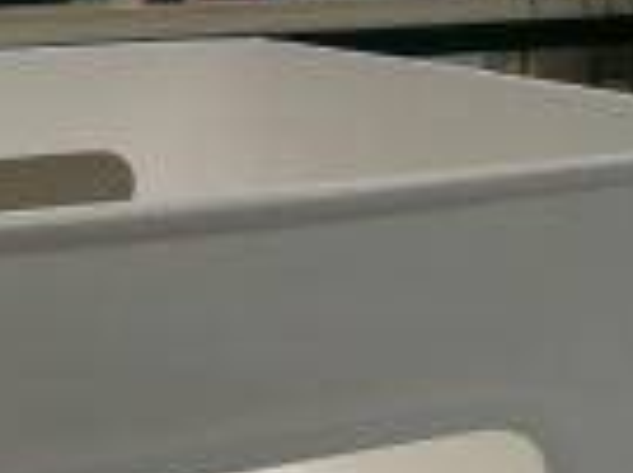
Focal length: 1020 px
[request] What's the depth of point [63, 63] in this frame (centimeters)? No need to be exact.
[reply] 36
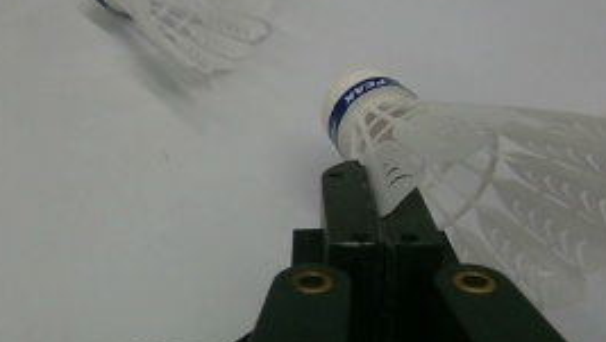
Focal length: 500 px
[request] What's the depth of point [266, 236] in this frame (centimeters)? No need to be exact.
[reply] 15
